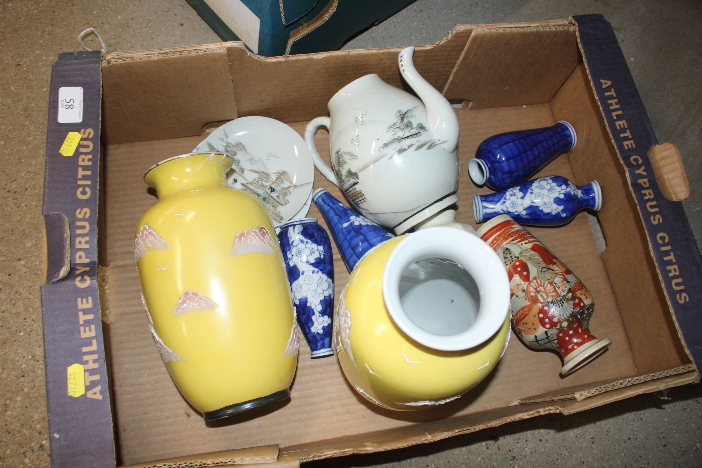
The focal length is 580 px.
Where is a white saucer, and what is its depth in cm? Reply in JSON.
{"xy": [267, 164], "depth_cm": 62.8}
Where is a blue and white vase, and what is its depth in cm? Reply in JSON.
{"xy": [310, 280], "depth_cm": 55.6}
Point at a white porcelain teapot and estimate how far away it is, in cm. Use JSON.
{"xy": [392, 148], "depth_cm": 53.1}
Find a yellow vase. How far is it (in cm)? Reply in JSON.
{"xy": [216, 287], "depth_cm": 45.6}
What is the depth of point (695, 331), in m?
0.498
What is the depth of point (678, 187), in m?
0.521
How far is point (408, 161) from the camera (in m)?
0.530
